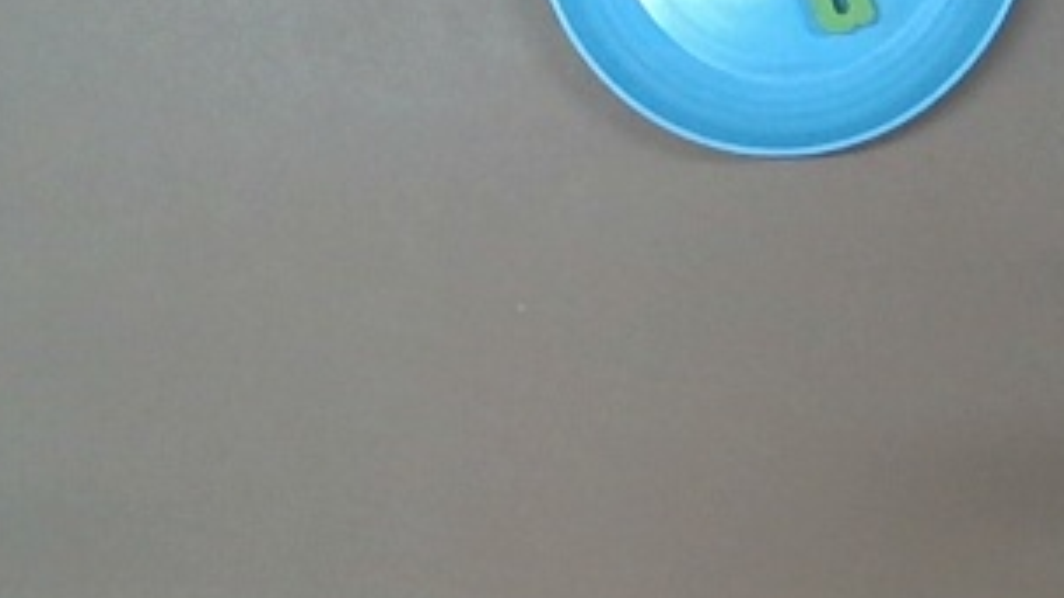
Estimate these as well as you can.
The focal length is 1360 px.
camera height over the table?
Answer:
approximately 23.0 inches
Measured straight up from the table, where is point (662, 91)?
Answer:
approximately 0.6 inches
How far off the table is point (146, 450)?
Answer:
approximately 0.0 inches
